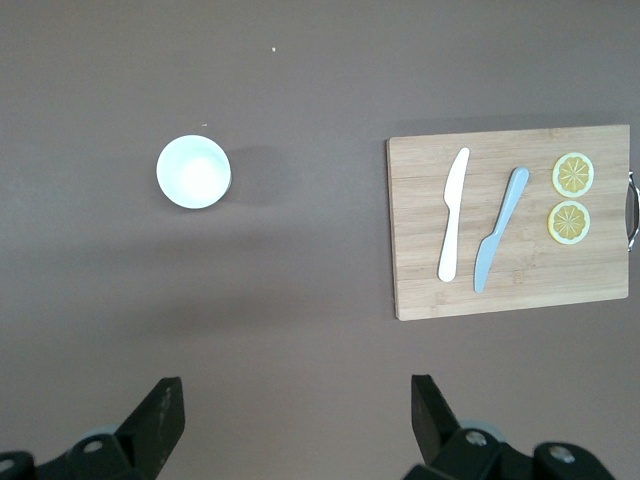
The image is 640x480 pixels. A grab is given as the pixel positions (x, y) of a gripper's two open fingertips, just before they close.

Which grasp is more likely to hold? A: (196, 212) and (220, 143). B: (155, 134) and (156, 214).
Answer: A

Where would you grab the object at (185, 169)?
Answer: [[195, 211], [218, 142]]

